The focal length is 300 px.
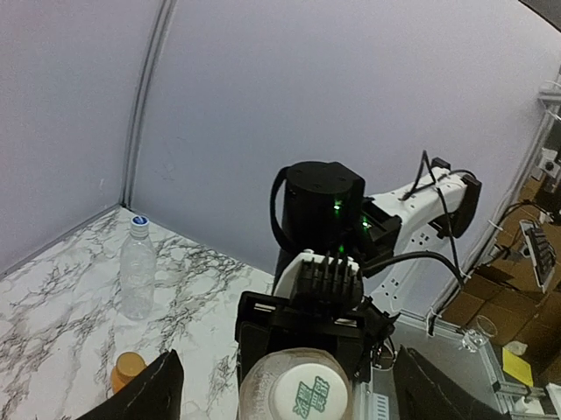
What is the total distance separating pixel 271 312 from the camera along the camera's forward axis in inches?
8.23

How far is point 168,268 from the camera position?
0.66m

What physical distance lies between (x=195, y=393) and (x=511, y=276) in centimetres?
237.4

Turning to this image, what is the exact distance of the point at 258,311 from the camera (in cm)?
21.0

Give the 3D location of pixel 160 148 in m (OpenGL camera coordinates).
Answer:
(-0.359, 0.193, -0.784)

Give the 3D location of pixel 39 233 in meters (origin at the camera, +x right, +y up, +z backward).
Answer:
(-0.582, -0.042, -0.529)

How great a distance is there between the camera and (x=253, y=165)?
744 mm

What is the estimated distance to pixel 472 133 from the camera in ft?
1.95

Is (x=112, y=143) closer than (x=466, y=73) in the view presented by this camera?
No

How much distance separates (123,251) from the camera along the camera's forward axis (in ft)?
1.44

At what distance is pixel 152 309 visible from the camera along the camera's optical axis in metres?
0.54

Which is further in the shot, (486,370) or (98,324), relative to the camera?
(486,370)

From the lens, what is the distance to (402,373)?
0.09 metres

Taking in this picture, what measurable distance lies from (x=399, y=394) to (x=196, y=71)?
78.8 cm

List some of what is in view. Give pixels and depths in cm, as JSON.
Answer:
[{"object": "tall bottle", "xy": [138, 271], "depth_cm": 44.9}, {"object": "orange bottle", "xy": [128, 369], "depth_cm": 30.2}]

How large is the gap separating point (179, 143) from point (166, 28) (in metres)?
0.33

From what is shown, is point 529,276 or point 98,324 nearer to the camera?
point 98,324

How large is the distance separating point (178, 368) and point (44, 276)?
24.24 inches
